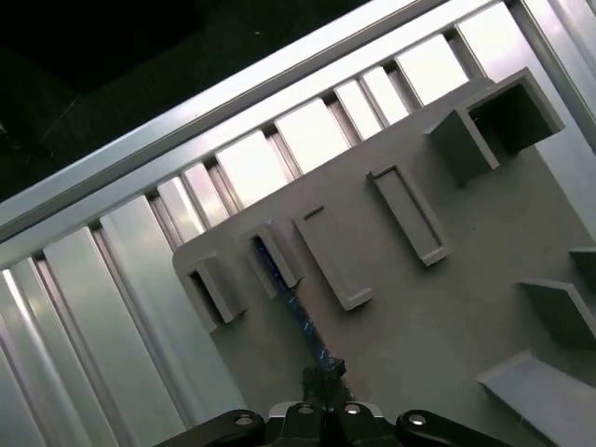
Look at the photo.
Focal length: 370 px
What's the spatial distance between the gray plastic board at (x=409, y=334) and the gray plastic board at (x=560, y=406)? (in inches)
2.8
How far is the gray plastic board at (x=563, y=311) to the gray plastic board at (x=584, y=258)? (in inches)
1.5
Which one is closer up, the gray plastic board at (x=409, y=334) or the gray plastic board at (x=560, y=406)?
gray plastic board at (x=560, y=406)
